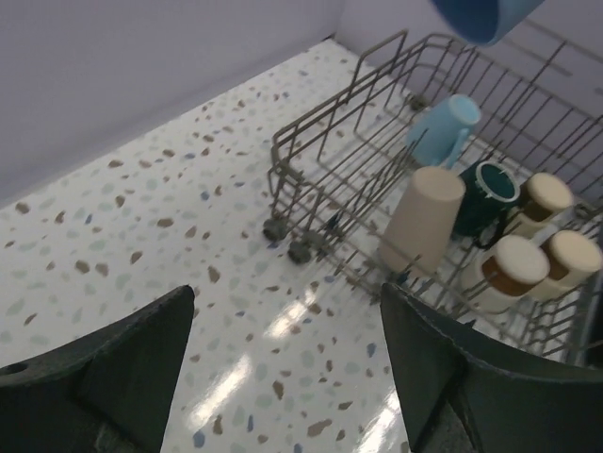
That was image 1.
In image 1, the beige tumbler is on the right.
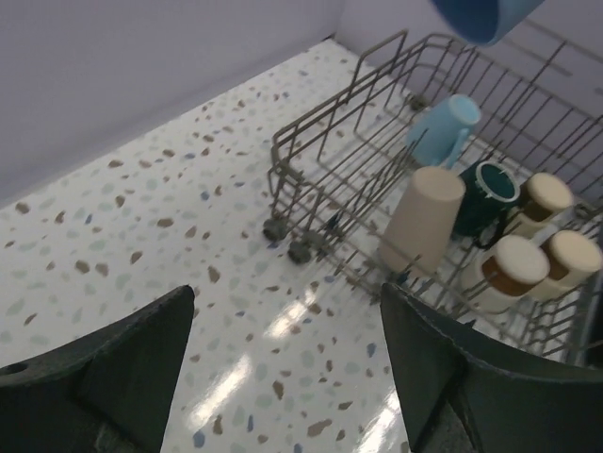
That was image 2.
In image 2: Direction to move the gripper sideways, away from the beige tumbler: left.
